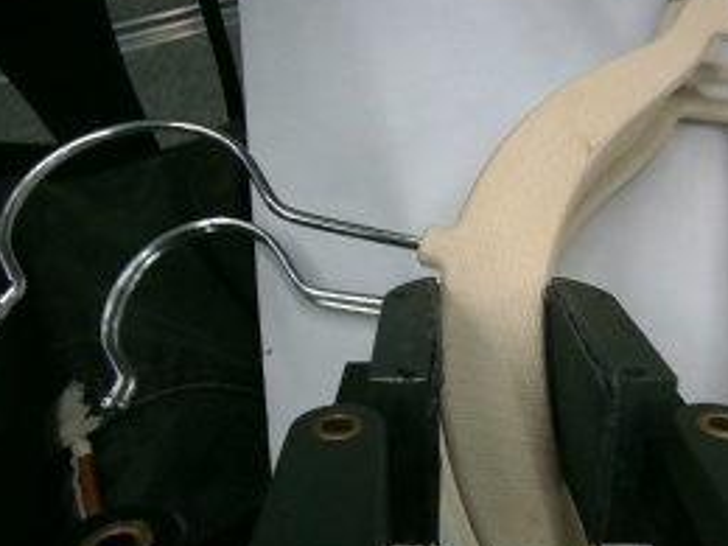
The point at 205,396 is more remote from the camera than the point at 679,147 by 8.4 centimeters.
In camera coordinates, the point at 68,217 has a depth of 29.4 centimeters.
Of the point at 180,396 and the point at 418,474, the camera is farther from the point at 180,396.
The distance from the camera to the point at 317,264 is 15.1 centimeters.
